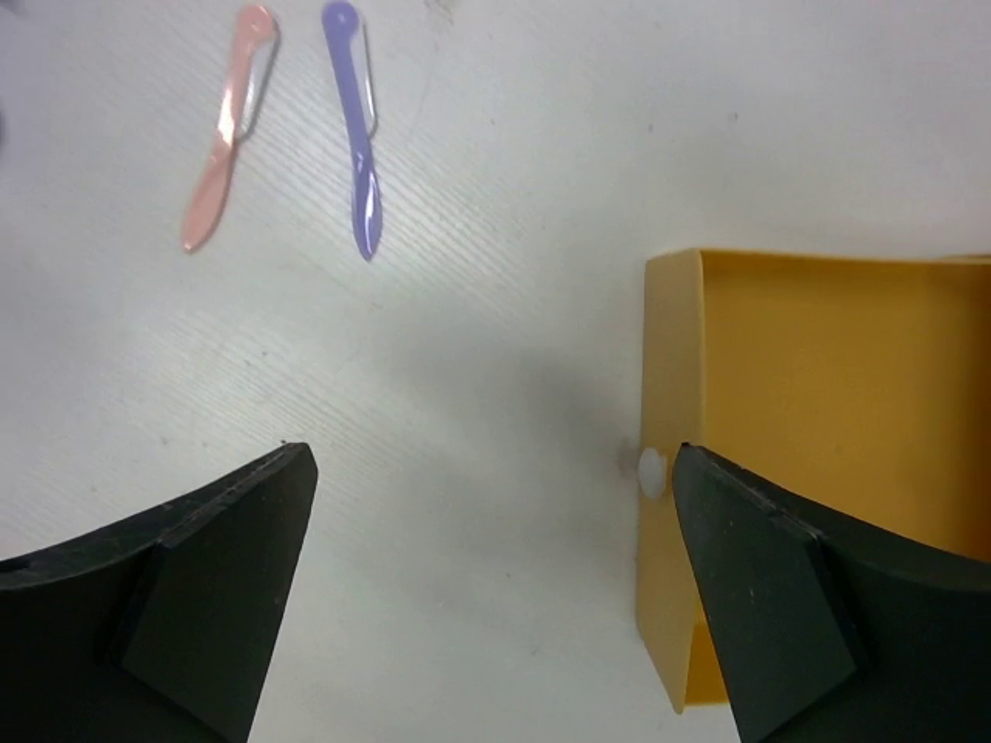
Q: how far are the fingertips from the pulled-out drawer near column 836, row 403, in cm? Digits only.

22.3

